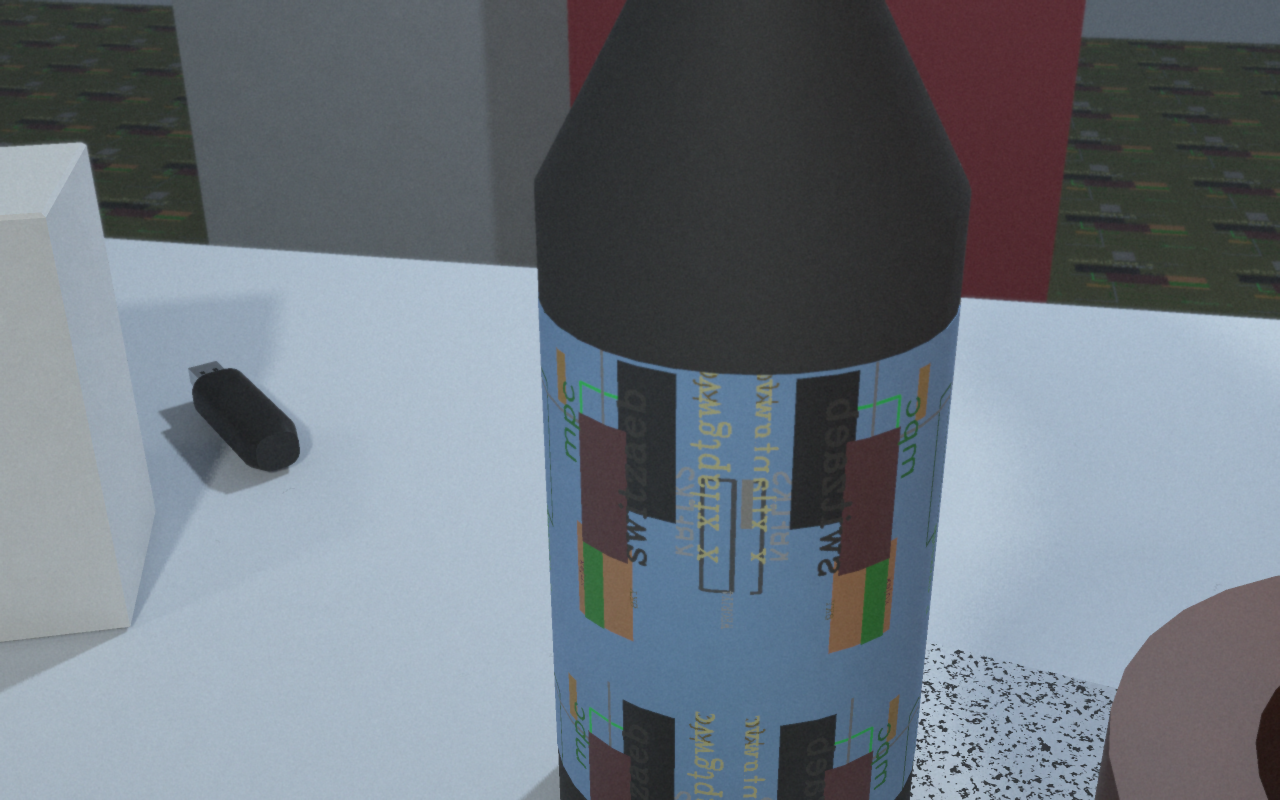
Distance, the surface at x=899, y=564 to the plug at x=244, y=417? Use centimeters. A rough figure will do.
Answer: 20cm
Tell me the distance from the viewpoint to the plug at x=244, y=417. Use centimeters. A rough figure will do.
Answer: 35cm
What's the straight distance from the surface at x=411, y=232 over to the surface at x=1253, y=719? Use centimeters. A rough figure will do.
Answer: 223cm
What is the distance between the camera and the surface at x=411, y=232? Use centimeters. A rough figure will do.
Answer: 235cm
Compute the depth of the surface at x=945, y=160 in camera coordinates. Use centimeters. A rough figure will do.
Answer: 18cm
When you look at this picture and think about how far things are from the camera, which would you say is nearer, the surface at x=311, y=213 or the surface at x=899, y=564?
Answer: The surface at x=899, y=564
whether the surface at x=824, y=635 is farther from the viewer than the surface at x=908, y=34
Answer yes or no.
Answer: No
